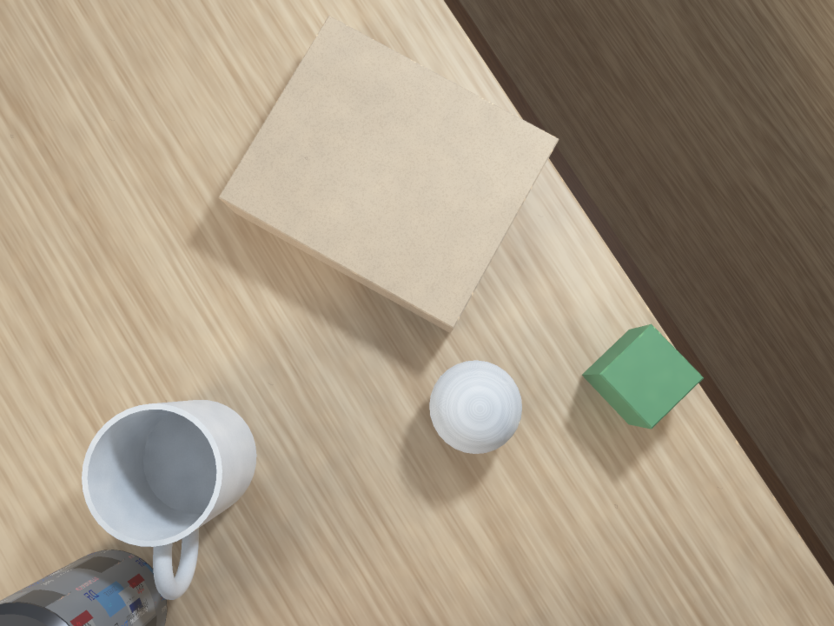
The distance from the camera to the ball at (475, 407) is 381mm.
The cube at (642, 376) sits 396mm from the camera.
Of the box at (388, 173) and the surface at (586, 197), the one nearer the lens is the box at (388, 173).
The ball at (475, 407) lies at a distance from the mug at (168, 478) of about 206mm.
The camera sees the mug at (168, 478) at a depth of 429mm.
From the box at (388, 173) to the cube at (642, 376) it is 197mm.
